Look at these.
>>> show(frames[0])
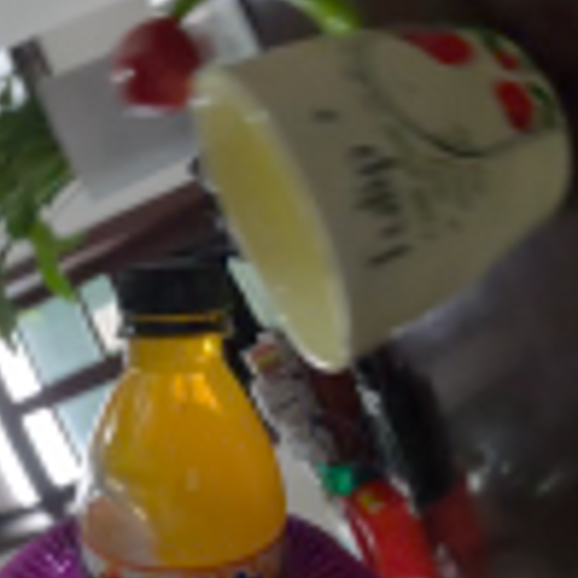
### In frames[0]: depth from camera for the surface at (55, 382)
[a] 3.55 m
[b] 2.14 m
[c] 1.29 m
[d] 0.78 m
a

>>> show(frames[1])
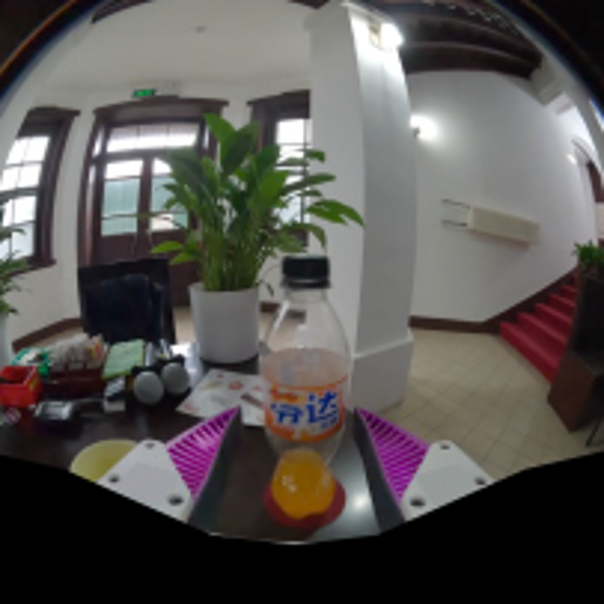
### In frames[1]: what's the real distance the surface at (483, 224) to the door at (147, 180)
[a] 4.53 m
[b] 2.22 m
a

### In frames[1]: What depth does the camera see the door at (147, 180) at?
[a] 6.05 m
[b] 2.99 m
b

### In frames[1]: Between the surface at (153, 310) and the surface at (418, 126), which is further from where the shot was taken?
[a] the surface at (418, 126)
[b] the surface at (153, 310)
a

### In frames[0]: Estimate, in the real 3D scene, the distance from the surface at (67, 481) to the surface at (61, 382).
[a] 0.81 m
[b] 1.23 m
a

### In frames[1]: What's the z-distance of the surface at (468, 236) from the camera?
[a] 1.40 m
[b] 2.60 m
b

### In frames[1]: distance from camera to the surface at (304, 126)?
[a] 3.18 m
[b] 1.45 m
a

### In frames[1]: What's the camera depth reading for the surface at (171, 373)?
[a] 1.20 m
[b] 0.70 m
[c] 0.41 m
c

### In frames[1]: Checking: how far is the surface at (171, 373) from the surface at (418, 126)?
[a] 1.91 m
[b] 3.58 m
b

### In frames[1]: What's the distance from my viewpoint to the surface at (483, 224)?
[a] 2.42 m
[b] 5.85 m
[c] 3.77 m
a

